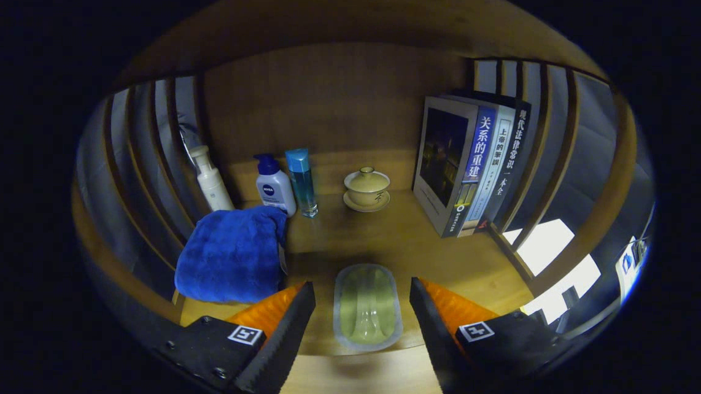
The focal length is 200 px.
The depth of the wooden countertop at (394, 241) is 29.4 centimetres.
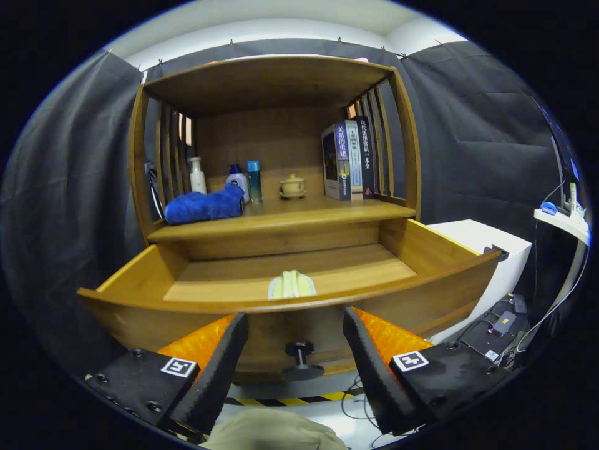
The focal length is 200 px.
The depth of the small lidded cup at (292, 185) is 60.2 centimetres.
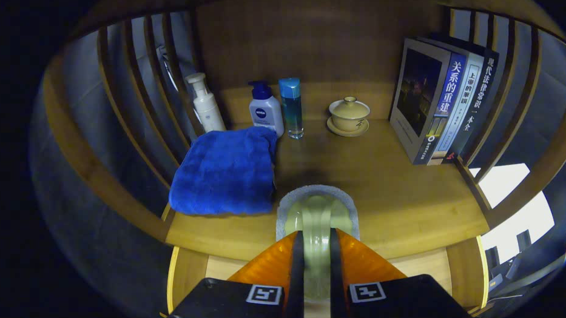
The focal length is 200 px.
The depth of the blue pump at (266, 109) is 36.4 centimetres.
